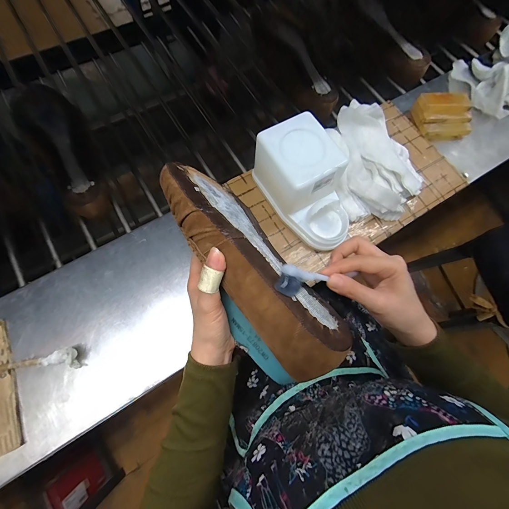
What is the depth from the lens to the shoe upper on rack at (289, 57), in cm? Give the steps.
Edges: (258, 8), (324, 122)
True size parallel to the image plane: about 29.3 cm
Apparent size = sqrt((324 - 258)^2 + (122 - 8)^2) = 132 px
Focal length: about 260 px
Depth = focal length * true size / apparent size = 260 * 29.3 / 132 = 57.7 cm
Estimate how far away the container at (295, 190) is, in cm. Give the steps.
Edges: (266, 129), (345, 240)
True size parallel to the image plane: about 21.3 cm
Apparent size = sqrt((345 - 266)^2 + (240 - 129)^2) = 136 px
Depth = focal length * true size / apparent size = 260 * 21.3 / 136 = 40.7 cm
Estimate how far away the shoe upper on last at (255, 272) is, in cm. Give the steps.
Edges: (159, 174), (326, 373)
True size parallel to the image plane: about 27.4 cm
Apparent size = sqrt((326 - 159)^2 + (373 - 174)^2) = 260 px
Depth = focal length * true size / apparent size = 260 * 27.4 / 260 = 27.4 cm
